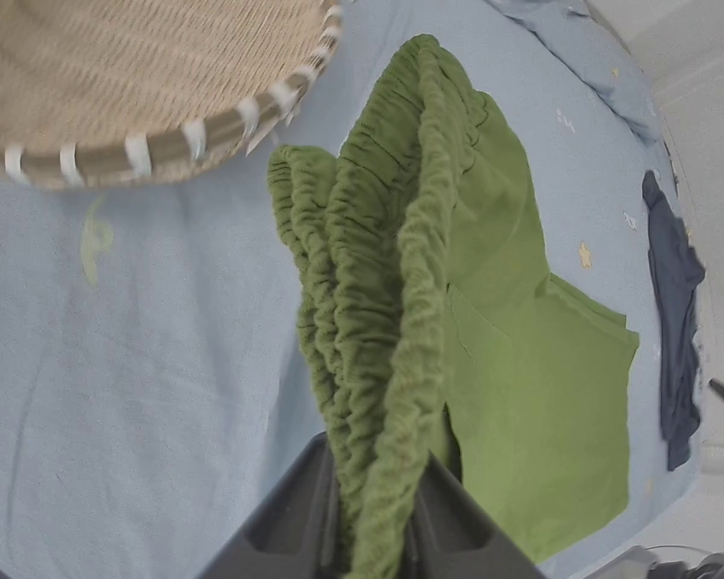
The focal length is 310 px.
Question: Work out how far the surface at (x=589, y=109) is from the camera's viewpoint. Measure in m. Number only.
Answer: 0.492

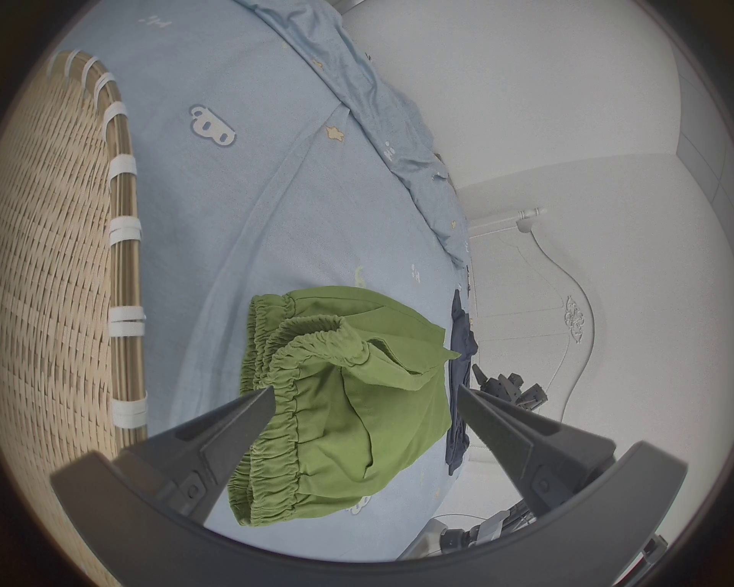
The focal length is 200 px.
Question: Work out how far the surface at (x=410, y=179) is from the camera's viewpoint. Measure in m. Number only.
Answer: 0.444

